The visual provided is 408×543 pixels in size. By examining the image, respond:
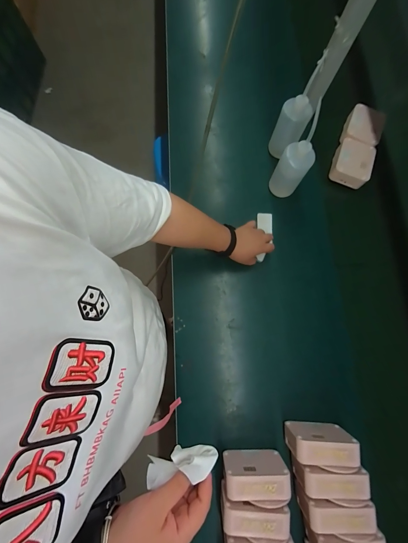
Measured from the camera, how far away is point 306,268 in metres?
0.709

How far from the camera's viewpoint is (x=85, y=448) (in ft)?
0.715

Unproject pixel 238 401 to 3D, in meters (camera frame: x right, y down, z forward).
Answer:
(0.082, 0.315, 0.588)

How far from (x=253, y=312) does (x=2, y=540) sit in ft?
2.077

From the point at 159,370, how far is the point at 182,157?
43.90 inches

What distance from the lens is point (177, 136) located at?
3.798 feet

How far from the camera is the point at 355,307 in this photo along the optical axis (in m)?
0.660

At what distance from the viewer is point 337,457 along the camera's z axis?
0.476 meters

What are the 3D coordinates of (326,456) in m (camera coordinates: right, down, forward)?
(0.240, 0.362, 0.477)

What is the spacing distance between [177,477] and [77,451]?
16.3cm

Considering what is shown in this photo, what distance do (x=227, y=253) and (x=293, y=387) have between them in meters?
0.386

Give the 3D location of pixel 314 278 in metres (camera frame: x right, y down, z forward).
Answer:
(0.320, 0.020, 0.703)

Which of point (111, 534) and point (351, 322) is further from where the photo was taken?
point (351, 322)

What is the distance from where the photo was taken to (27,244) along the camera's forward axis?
168mm

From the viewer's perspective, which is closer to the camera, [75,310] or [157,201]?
[75,310]

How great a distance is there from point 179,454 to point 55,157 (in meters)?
0.380

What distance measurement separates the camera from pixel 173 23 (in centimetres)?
85.3

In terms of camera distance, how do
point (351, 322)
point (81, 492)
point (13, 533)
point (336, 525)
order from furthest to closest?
point (351, 322), point (336, 525), point (81, 492), point (13, 533)

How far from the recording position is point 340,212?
68.4 cm

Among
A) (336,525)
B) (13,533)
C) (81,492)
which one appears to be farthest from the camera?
(336,525)

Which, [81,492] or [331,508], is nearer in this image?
[81,492]

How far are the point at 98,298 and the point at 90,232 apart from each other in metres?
0.065

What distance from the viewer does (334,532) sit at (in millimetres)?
452
